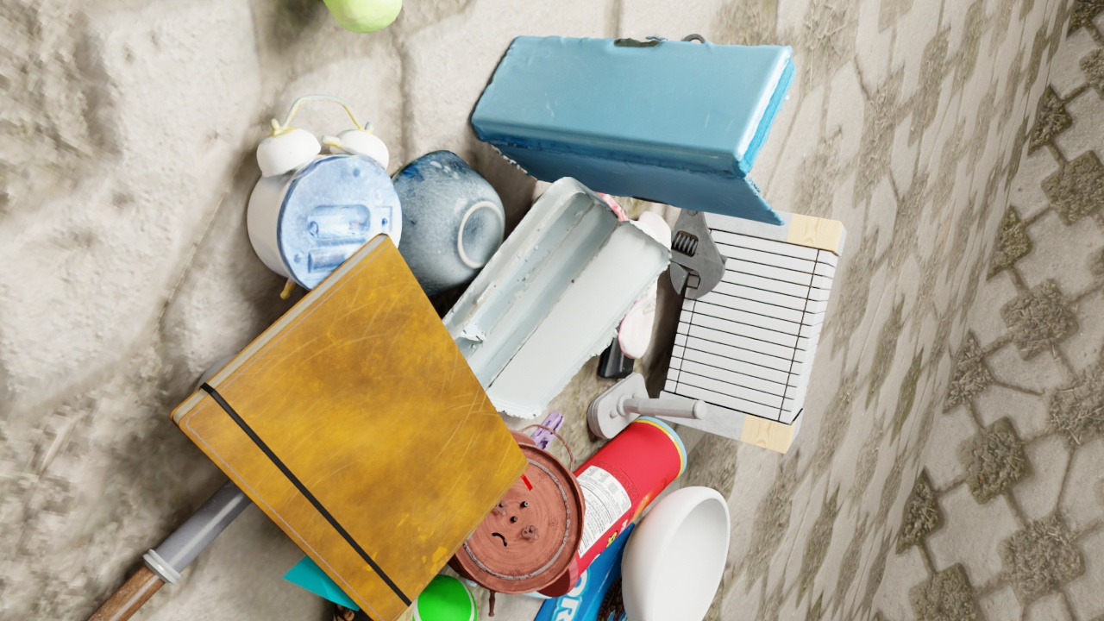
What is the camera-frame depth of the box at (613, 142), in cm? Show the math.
Opposite edges: (472, 110), (768, 134)
Real span parallel to the image plane ≈ 22.0 cm
Apparent span = √((768 - 472)² + (134 - 110)²) = 297 px
Focal length ≈ 790 px
Depth = focal length · real span / apparent span = 790 · 22.0 / 297 = 58.5 cm
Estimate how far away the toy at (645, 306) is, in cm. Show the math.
Opposite edges: (612, 196), (634, 359)
Real span parallel to the image plane ≈ 15.3 cm
Apparent span = √((634 - 612)² + (359 - 196)²) = 164 px
Depth = focal length · real span / apparent span = 790 · 15.3 / 164 = 73.7 cm
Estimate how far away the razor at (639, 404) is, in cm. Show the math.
Opposite edges: (588, 429), (705, 403)
Real span parallel to the image plane ≈ 12.5 cm
Apparent span = √((705 - 588)² + (429 - 403)²) = 120 px
Depth = focal length · real span / apparent span = 790 · 12.5 / 120 = 82.3 cm
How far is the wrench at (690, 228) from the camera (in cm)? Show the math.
Opposite edges: (705, 39), (693, 300)
Real span parallel to the image plane ≈ 27.4 cm
Apparent span = √((705 - 693)² + (300 - 39)²) = 261 px
Depth = focal length · real span / apparent span = 790 · 27.4 / 261 = 82.9 cm
